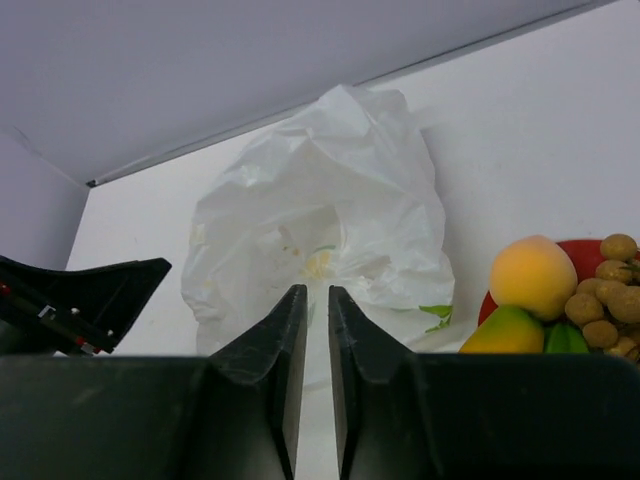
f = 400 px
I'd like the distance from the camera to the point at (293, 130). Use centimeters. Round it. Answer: 41 centimeters
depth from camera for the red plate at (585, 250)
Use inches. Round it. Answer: 16 inches
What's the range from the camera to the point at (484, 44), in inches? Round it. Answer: 25 inches
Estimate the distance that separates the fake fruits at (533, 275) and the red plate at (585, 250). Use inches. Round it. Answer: 4 inches
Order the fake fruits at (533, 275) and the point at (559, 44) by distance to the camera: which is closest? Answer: the fake fruits at (533, 275)
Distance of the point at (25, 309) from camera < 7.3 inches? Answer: nope
